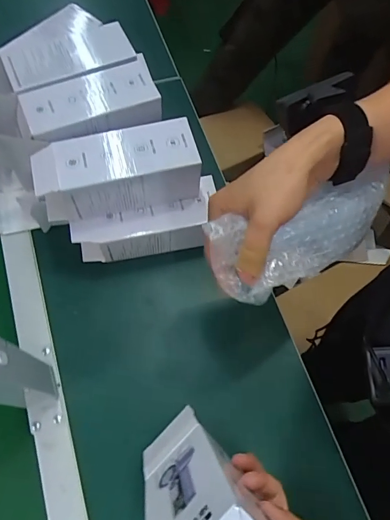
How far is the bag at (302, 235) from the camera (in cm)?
36.7
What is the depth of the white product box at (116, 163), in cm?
48.2
